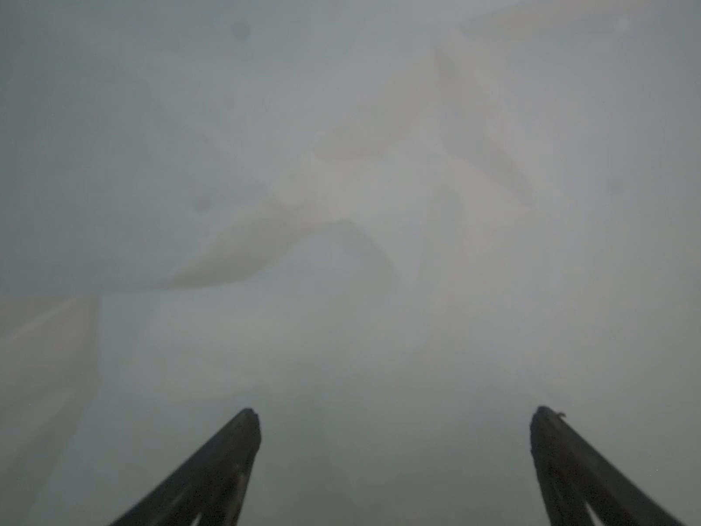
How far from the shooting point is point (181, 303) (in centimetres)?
18.5

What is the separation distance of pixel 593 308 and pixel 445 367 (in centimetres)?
8.7

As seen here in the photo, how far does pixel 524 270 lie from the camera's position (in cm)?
15.9

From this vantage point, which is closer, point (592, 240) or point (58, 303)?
point (592, 240)

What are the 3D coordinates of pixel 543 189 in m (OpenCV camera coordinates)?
(0.136, -0.049, 0.189)

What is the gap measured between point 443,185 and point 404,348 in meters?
0.11

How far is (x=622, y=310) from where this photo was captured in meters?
0.14

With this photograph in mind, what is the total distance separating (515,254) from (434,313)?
0.06 metres

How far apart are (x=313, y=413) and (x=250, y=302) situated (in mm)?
70

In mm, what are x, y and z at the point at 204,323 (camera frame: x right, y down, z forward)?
(-78, 31, 175)

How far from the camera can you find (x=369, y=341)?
152 mm

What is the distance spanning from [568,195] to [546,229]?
38 mm

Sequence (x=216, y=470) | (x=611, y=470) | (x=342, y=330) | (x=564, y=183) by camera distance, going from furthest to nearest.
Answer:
(x=564, y=183)
(x=342, y=330)
(x=216, y=470)
(x=611, y=470)

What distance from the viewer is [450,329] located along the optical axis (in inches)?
5.83

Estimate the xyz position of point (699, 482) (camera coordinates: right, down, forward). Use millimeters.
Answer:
(135, 81, 97)

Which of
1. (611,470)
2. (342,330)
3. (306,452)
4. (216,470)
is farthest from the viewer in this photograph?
(342,330)

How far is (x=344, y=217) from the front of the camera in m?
0.20

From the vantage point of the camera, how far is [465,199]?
19.0cm

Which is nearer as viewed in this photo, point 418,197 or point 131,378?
point 131,378

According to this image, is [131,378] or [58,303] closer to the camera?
[131,378]

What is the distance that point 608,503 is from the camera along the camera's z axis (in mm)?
55

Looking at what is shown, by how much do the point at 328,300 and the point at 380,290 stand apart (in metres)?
0.03

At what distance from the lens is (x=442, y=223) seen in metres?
0.18
